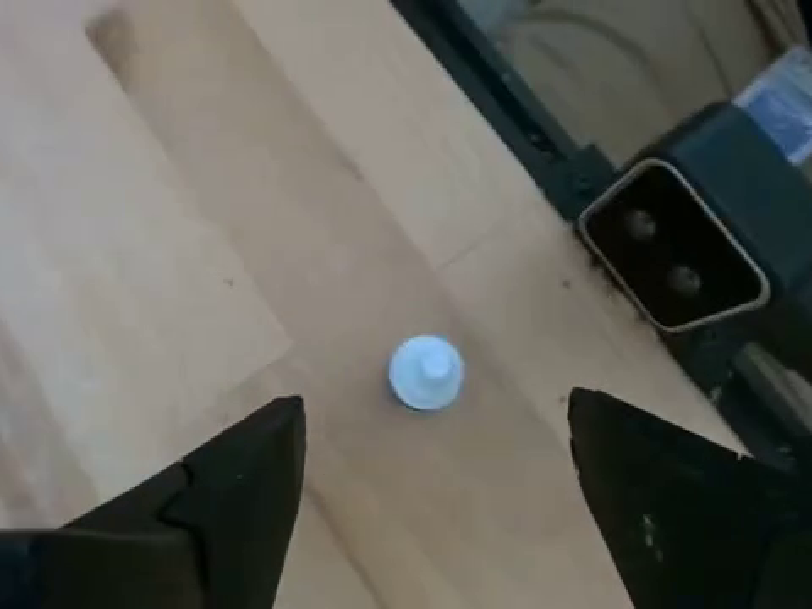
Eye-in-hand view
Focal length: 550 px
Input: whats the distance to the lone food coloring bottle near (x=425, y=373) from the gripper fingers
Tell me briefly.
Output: The lone food coloring bottle near (x=425, y=373) sits 0.4 inches from the gripper's fingertips.
